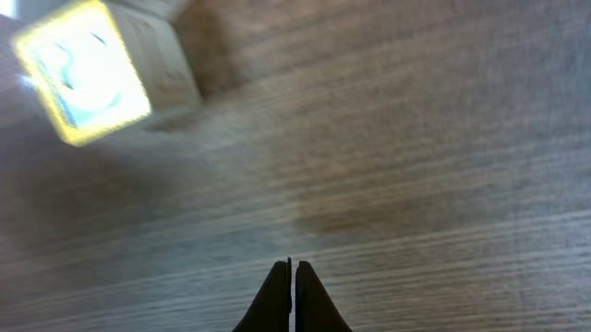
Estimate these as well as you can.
Query: From this vantage point, how far off is the spot at (227, 80)?
Result: About 0.10 m.
Query: i need the depth for the spot at (586, 77)
Result: The camera is 0.08 m from the spot at (586, 77).
Query: The spot at (258, 315) or the spot at (479, 242), which one's closer?
Result: The spot at (258, 315) is in front.
Query: the depth at the spot at (186, 210)?
Result: The depth is 0.12 m.
Query: what is distance of the spot at (277, 17) to the camera
Result: 0.09 m or so.
Query: Please determine how far apart the spot at (186, 210) and the spot at (277, 17) are.
Result: It comes to 0.08 m.
Query: How far does the camera sit from the spot at (331, 249)?
Result: Around 0.11 m.
